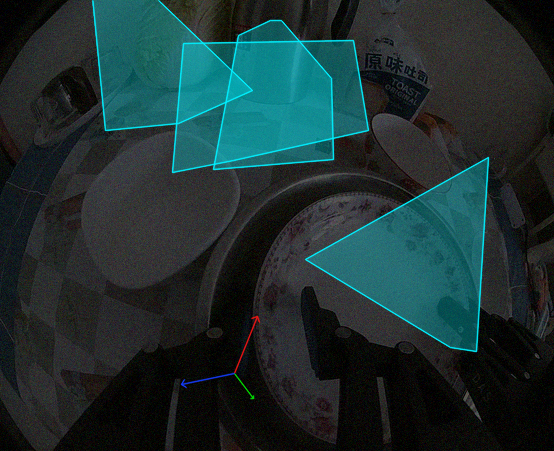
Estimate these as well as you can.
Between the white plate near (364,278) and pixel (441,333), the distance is 4 inches.
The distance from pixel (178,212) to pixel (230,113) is 6 inches.
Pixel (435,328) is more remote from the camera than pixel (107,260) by 1 inch.
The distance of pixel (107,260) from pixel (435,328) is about 10 inches.
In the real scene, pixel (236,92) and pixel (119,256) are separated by 11 inches, point to point.
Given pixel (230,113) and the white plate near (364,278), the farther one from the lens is pixel (230,113).
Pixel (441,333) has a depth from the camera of 5 inches.
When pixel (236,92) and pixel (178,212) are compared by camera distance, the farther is pixel (236,92).
